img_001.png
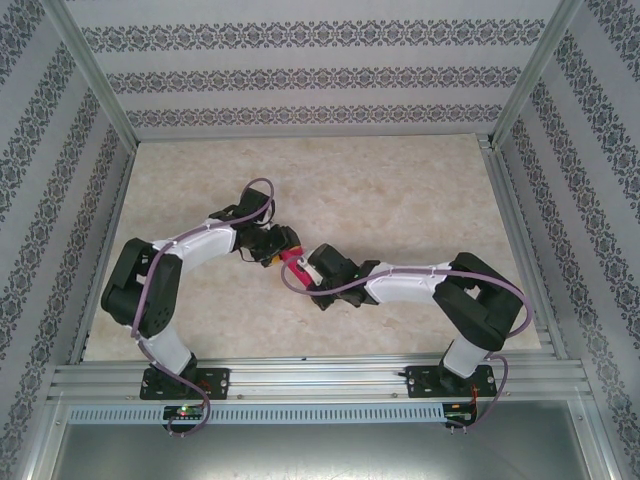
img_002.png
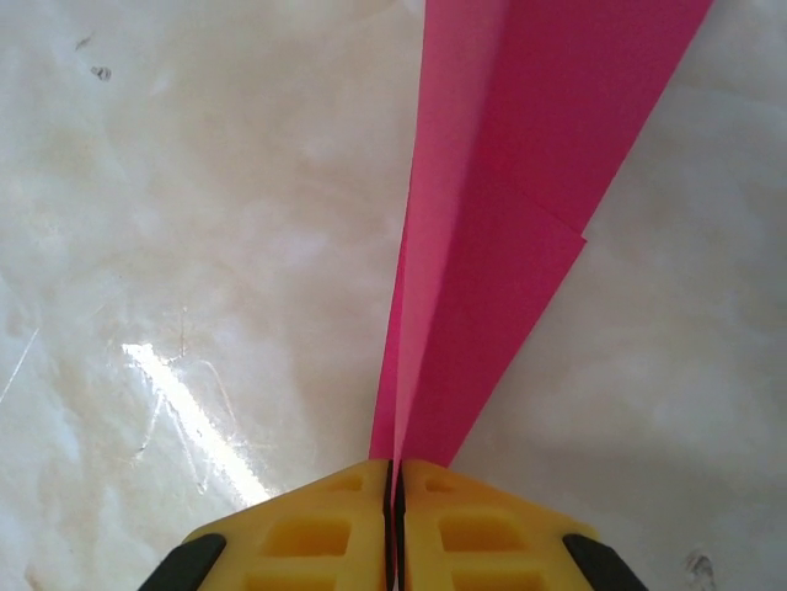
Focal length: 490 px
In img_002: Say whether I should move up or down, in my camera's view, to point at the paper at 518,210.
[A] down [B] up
B
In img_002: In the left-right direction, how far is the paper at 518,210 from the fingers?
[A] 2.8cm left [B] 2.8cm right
B
